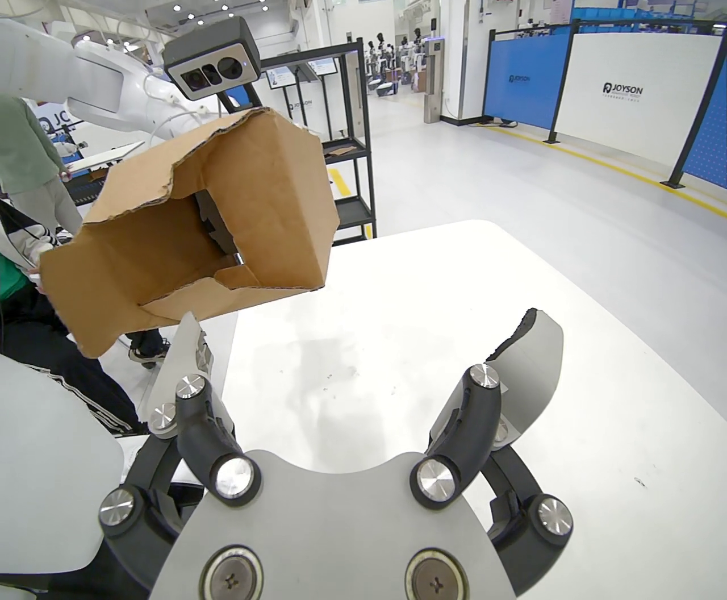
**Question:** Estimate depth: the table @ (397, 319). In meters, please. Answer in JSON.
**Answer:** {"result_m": 0.45}

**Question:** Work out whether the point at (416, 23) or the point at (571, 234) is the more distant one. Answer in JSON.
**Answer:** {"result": "point at (416, 23)"}

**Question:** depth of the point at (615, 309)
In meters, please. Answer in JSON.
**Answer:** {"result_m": 1.21}

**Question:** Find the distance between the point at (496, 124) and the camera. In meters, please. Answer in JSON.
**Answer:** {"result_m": 3.77}

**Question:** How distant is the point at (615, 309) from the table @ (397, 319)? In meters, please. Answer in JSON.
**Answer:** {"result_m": 1.47}

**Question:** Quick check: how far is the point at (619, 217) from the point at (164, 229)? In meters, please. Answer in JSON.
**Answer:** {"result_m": 2.65}

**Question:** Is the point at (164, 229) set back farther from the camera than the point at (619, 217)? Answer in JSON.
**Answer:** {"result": false}

